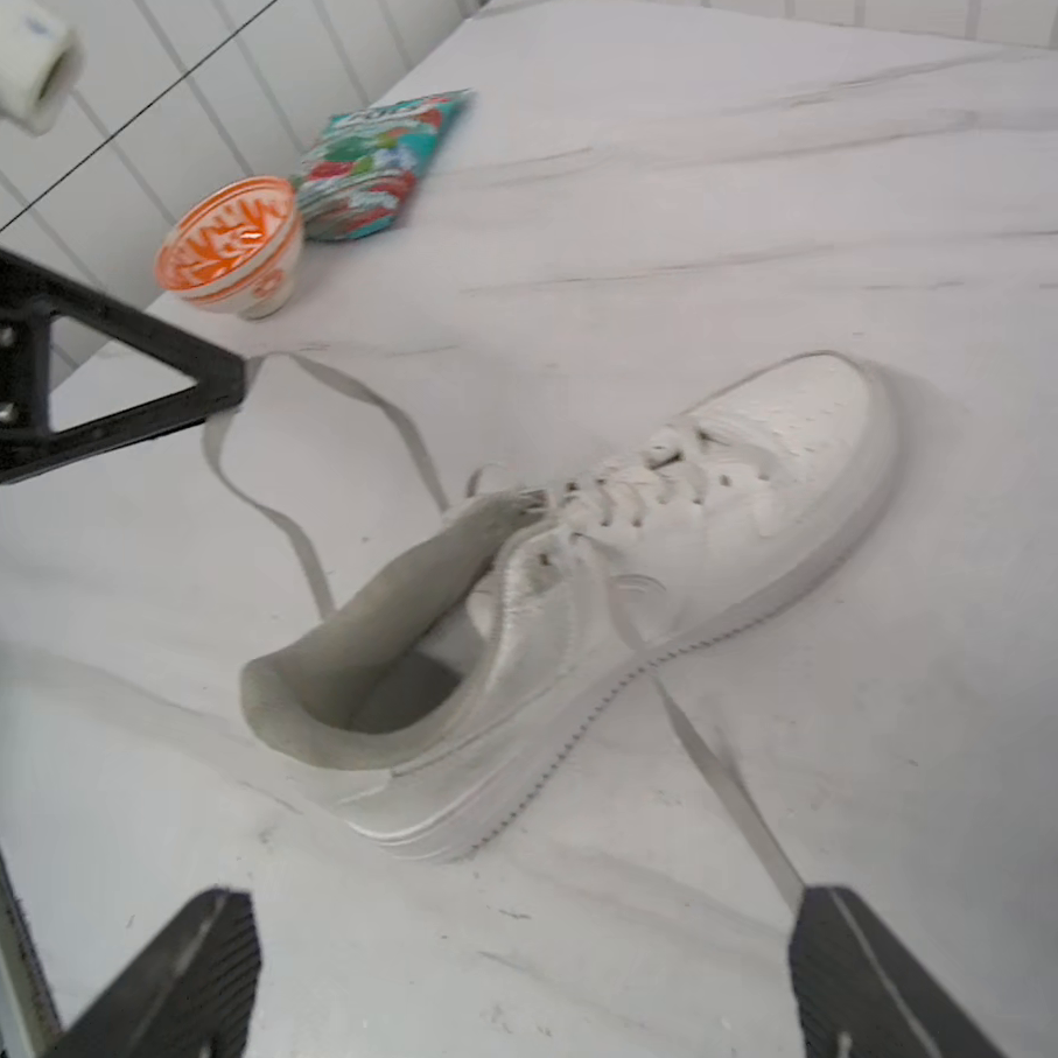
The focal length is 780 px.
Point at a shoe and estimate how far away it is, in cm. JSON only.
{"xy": [496, 615], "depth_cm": 26.5}
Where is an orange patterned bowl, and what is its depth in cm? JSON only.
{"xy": [216, 236], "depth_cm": 60.0}
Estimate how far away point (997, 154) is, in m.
0.433
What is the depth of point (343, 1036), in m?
0.301
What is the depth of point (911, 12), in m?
0.530
